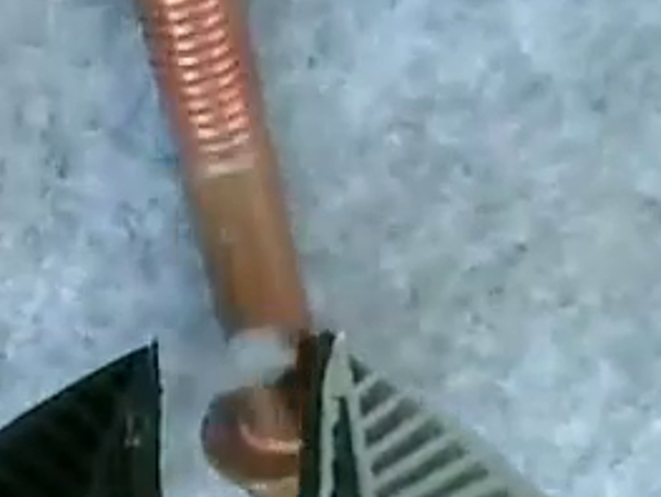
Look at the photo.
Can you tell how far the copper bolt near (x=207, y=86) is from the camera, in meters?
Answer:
Approximately 0.106 meters.
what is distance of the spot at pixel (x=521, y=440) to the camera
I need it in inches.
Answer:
Approximately 6.3 inches.
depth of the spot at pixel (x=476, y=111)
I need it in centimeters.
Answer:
Approximately 12.4 centimeters.
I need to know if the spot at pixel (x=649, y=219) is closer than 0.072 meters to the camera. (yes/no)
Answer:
No.
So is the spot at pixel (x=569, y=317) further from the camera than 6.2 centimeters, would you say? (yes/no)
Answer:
Yes.
